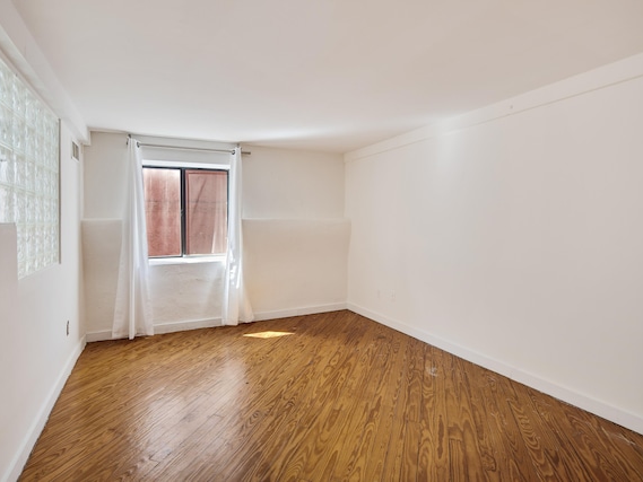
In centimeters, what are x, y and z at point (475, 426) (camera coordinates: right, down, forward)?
(97, 118, 222)

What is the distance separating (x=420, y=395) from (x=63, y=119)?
353cm

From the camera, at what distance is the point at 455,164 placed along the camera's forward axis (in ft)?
11.2

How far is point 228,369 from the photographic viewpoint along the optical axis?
9.78 ft

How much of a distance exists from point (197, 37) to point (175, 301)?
3.11 meters

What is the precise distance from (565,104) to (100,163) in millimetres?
4356

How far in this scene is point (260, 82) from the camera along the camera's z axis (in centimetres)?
244

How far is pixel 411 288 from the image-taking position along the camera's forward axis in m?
3.98

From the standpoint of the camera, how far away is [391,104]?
2937 millimetres

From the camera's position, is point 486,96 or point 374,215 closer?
point 486,96

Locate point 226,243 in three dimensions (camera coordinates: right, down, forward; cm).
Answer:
(-126, 3, 446)

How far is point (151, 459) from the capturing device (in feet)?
5.95

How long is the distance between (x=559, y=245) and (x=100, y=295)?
438 cm

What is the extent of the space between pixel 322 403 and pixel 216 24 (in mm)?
2453

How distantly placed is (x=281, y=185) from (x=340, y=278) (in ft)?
5.32

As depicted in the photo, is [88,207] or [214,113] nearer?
[214,113]

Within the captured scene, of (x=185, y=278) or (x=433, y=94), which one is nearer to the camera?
(x=433, y=94)

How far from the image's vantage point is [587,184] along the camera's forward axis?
2458mm

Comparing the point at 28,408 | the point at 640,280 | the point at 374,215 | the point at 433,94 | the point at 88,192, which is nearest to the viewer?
the point at 28,408

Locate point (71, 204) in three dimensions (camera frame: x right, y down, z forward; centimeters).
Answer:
(-231, -33, 304)

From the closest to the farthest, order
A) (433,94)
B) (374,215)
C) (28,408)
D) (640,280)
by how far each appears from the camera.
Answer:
1. (28,408)
2. (640,280)
3. (433,94)
4. (374,215)

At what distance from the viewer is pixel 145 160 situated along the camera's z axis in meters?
3.95

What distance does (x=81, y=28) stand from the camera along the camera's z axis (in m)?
1.72
